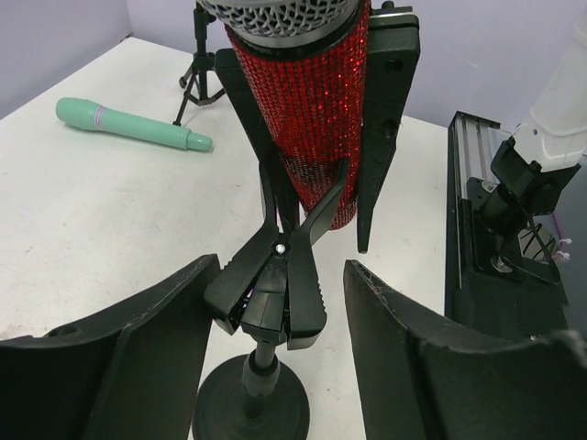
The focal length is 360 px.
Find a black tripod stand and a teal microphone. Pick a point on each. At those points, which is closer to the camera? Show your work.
Black tripod stand: at (196, 75), depth ≈ 59.1 cm
Teal microphone: at (80, 114), depth ≈ 53.5 cm
Depths: 53.5 < 59.1
Answer: teal microphone
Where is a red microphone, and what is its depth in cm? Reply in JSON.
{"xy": [300, 49], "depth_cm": 9.9}
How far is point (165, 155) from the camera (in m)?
0.552
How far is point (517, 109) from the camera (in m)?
0.717
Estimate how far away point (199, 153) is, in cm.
56.6
